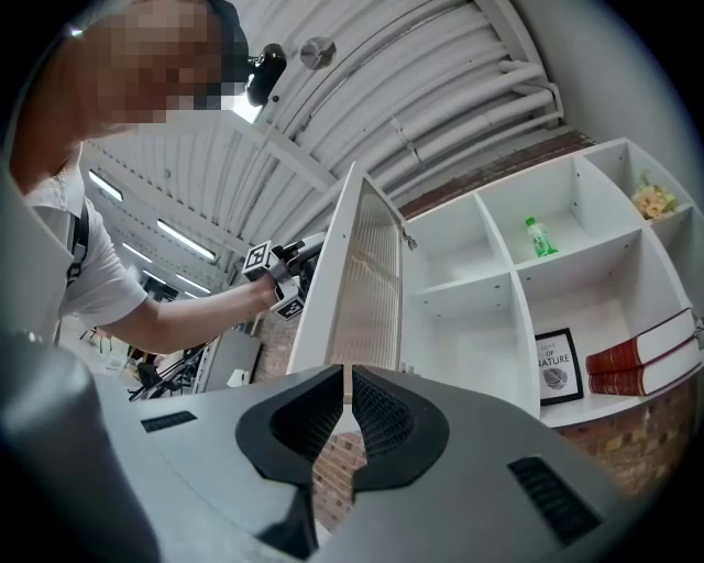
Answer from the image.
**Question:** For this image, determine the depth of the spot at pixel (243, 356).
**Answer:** 1.735m

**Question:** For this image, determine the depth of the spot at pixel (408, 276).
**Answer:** 0.505m

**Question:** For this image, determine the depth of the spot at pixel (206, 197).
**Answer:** 1.761m

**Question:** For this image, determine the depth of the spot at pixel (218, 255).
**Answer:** 2.681m

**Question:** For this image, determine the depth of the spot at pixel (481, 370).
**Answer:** 0.401m

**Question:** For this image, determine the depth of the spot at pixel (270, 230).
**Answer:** 2.267m

